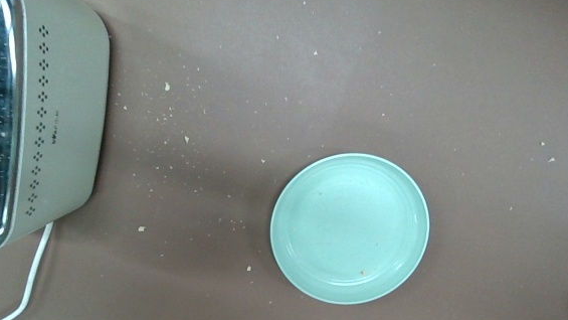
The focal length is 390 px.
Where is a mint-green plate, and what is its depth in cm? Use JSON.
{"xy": [351, 227], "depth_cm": 50.8}
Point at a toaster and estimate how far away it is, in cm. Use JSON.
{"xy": [29, 46], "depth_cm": 30.2}
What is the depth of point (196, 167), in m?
0.493
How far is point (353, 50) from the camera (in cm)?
45.7
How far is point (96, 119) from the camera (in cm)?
44.1
